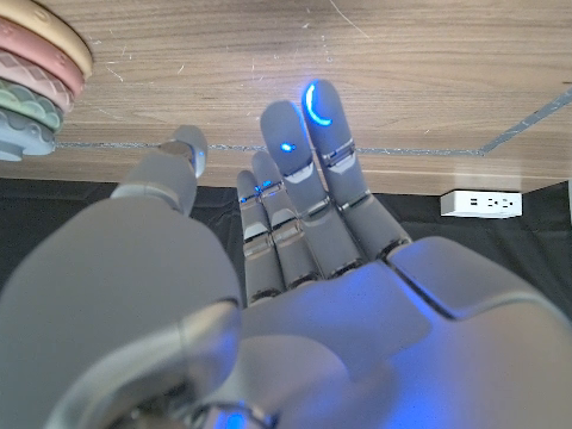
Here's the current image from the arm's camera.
### Checking: how far is point 499,130 from my camera right now? No need to be exact. Reply in plain English.
I'd estimate 309mm.

### does point 193,118 sit closer to the lens than point 553,278 does
yes

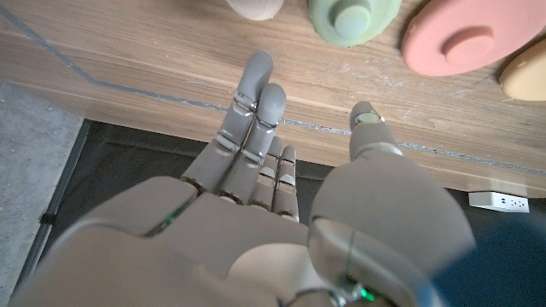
### Checking: how far is point 50,129 from my camera right now? No need to be exact. Reply in plain English.
I'd estimate 493mm.

### does point 496,200 sit closer to the lens than point 470,55 does
no

